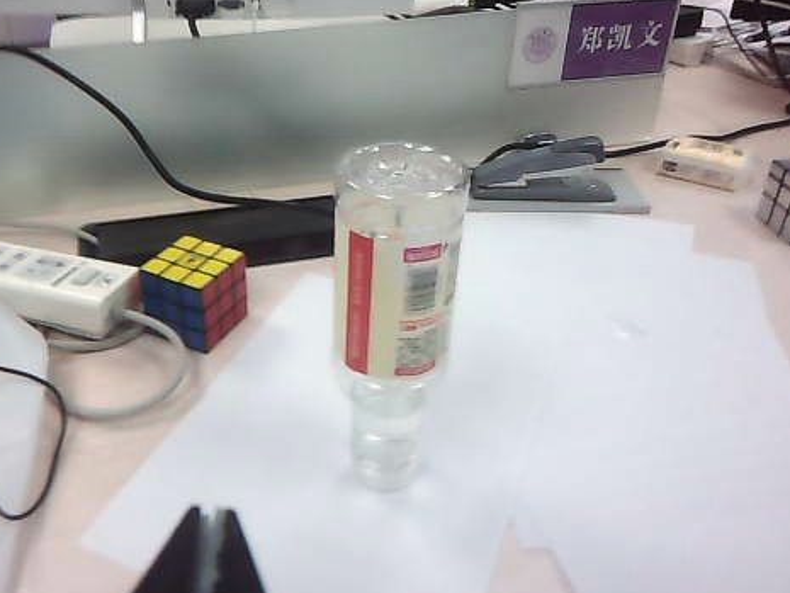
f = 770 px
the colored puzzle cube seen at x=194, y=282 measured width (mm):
79
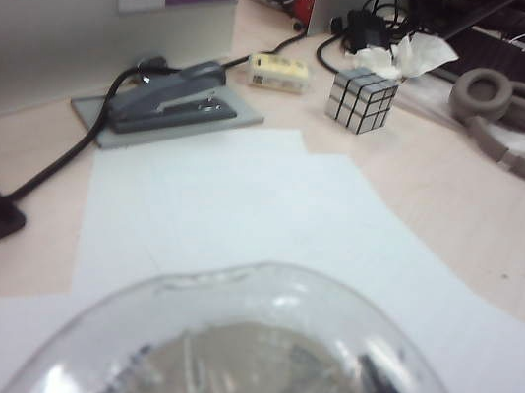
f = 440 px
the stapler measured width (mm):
49
